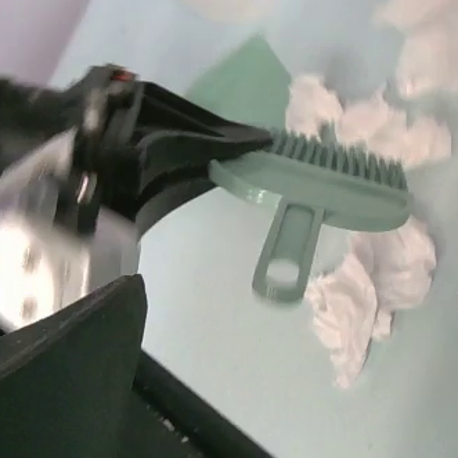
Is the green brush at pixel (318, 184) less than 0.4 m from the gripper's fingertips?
yep
